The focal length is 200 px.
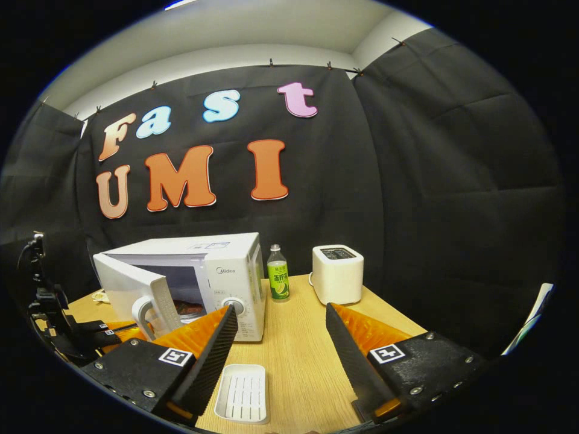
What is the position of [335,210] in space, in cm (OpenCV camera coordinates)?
(20.0, -3.4, 81.7)

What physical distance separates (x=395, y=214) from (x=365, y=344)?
805 mm

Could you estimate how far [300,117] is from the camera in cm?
79.1

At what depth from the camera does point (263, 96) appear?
0.765 m

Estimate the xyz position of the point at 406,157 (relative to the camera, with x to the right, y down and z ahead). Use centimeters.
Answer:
(50.6, -29.1, 68.0)

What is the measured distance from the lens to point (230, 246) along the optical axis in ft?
1.279

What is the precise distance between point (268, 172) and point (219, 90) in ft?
1.938

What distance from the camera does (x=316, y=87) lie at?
80.1 cm

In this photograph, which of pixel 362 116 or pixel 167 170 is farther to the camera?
pixel 362 116

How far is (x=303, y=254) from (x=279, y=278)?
0.928 ft

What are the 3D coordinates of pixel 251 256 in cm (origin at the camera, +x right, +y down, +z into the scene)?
(-7.5, 8.8, 36.6)

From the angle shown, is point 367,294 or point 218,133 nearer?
point 367,294

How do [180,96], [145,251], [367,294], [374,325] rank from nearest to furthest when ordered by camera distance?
[374,325]
[145,251]
[367,294]
[180,96]

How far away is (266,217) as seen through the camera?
0.783 metres

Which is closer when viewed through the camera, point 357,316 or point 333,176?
point 357,316

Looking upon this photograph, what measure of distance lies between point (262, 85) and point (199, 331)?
109.3 centimetres

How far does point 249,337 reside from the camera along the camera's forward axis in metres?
0.320

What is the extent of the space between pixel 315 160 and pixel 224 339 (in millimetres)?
814

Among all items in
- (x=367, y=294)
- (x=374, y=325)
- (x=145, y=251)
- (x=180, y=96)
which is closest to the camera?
(x=374, y=325)

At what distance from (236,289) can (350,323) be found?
0.827ft

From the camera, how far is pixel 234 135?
754 millimetres

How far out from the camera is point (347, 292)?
45.8 cm

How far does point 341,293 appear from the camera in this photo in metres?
0.459
